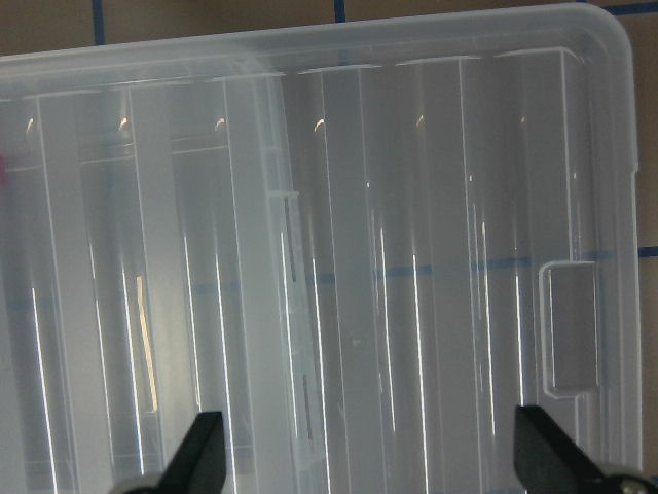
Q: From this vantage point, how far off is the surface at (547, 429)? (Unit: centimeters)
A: 13.0 cm
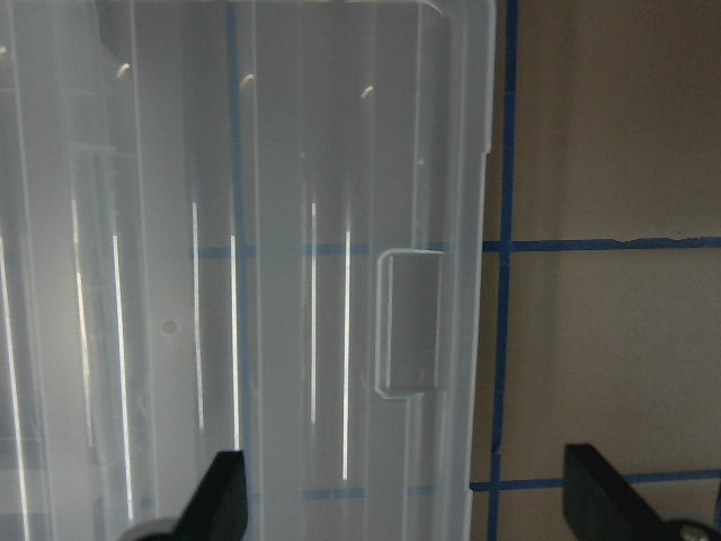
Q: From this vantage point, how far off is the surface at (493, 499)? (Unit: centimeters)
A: 52.0 cm
